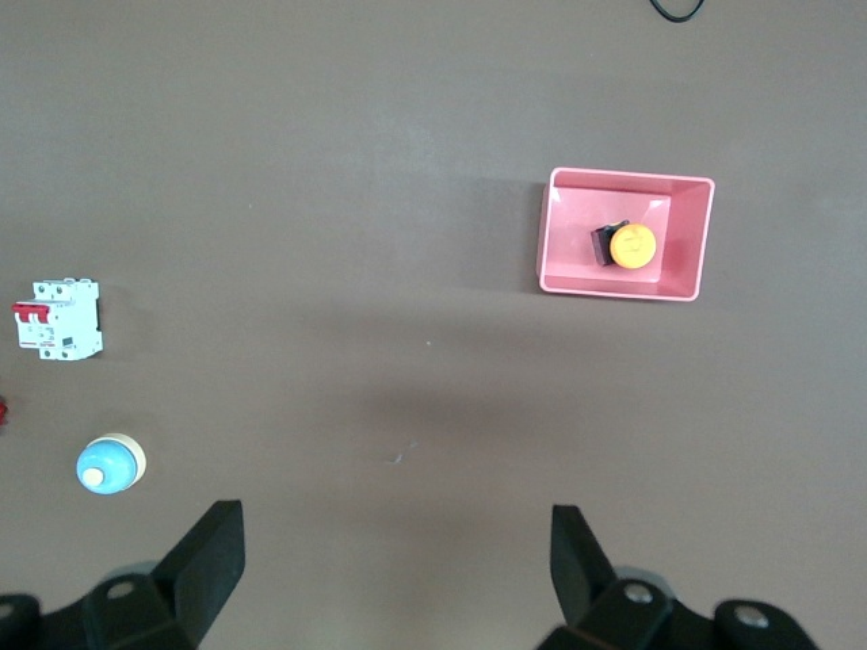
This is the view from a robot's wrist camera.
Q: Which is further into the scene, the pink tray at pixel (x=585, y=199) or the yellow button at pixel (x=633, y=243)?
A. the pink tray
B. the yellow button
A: A
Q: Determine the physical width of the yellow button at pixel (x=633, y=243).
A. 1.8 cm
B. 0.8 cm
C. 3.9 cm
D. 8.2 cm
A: C
